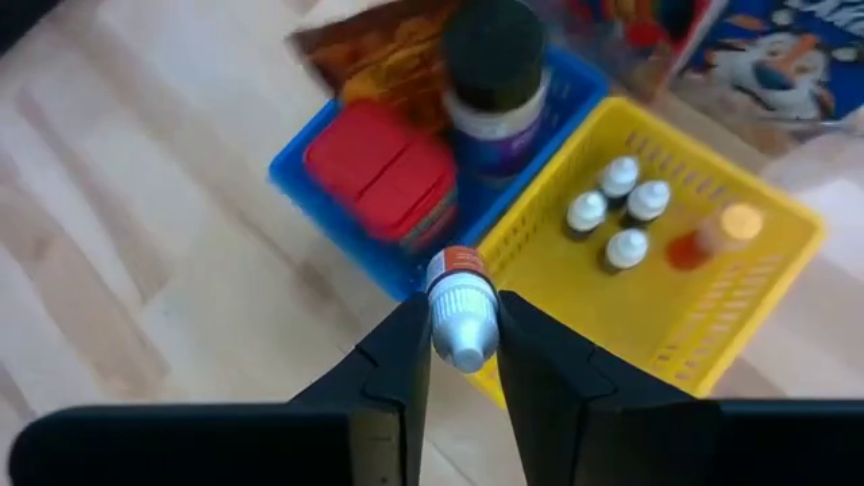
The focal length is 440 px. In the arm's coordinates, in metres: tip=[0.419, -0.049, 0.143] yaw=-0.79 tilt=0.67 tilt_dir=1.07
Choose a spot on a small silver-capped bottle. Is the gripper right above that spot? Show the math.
Small silver-capped bottle: at (461, 313)
Spot straight below the gripper: (472, 315)
Gap right in the image ~ -0.001 m
Gap up in the image ~ -0.001 m
Image right, in the arm's axes = (cos(yaw), sin(yaw)) = (cos(-0.79), sin(-0.79)) = (0.704, -0.710)
Image up, in the arm's axes = (-sin(yaw), cos(yaw)) = (0.710, 0.704)
Move = gap right * image right + gap up * image up = -0.001 * (0.704, -0.710) + (-0.001) * (0.710, 0.704) = (-0.001, 0.000) m
New position = tip + move = (0.419, -0.049) + (-0.001, 0.000) = (0.418, -0.049) m
Length of the move = sqrt((-0.001)**2 + 0.000**2) = 0.001 m
Lined up (within 0.02 m)? 0.001 < 0.02, so yes
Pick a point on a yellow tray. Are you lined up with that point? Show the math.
Yellow tray: at (756, 292)
Spot straight below the gripper: (472, 315)
Gap right in the image ~ 0.112 m
Gap up in the image ~ 0.019 m
Image right, in the arm's axes = (cos(yaw), sin(yaw)) = (cos(-0.79), sin(-0.79)) = (0.704, -0.710)
Image up, in the arm's axes = (-sin(yaw), cos(yaw)) = (0.710, 0.704)
Move = gap right * image right + gap up * image up = 0.112 * (0.704, -0.710) + 0.019 * (0.710, 0.704) = (0.092, -0.066) m
New position = tip + move = (0.419, -0.049) + (0.092, -0.066) = (0.511, -0.115) m
Length of the move = sqrt(0.092**2 + (-0.066)**2) = 0.113 m
Lined up (within 0.02 m)? 0.113 >= 0.02, so no
